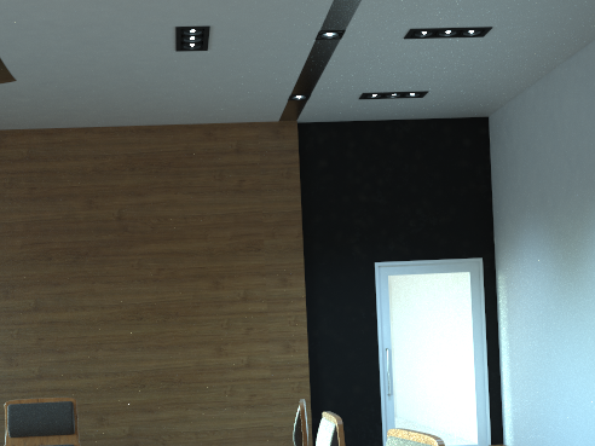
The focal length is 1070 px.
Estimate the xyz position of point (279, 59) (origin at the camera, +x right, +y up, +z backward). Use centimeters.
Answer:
(-15, 135, -917)

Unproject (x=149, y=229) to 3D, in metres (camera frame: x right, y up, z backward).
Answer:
(-1.57, -0.07, -11.41)

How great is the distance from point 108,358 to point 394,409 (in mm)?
3158

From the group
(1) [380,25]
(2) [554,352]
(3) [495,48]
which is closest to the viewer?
(1) [380,25]

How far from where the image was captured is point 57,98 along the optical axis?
10.1m

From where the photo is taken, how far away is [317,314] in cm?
1161

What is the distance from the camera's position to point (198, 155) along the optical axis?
11.6 meters

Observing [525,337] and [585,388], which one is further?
[525,337]

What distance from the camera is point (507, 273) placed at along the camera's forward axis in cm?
1148

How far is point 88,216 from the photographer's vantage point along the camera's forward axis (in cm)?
1136

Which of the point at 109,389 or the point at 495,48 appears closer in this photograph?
the point at 495,48

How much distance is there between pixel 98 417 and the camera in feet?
36.5

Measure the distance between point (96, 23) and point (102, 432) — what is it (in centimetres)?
490

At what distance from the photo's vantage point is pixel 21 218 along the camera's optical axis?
37.0ft

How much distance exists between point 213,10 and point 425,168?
4726 millimetres

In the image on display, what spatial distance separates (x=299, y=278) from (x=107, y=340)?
2.15m

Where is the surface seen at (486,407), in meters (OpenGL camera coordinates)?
(2.08, -2.03, -11.69)

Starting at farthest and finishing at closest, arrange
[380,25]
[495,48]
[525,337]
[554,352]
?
1. [525,337]
2. [554,352]
3. [495,48]
4. [380,25]

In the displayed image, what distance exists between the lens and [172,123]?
37.8 ft

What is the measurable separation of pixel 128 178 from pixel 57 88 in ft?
6.21

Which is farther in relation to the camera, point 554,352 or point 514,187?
point 514,187

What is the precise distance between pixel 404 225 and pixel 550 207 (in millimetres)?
2070

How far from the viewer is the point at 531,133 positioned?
35.0 ft
